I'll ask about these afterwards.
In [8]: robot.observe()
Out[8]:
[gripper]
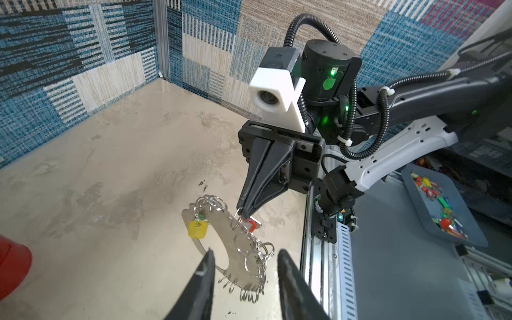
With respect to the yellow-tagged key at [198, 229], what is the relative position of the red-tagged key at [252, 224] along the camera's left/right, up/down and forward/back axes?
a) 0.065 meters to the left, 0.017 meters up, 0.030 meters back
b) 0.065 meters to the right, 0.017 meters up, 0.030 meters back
b
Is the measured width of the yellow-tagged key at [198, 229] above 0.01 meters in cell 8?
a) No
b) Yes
b
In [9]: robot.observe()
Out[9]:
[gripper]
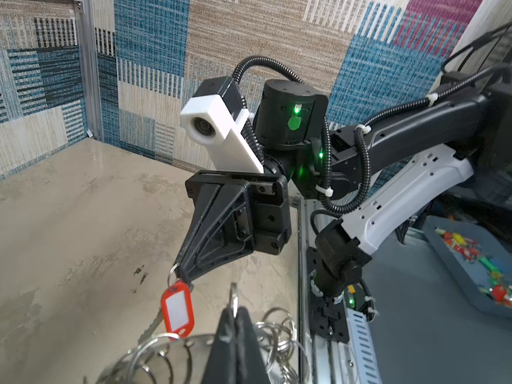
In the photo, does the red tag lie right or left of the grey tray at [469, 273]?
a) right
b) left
b
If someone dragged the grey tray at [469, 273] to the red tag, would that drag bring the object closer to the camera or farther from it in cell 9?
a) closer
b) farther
a
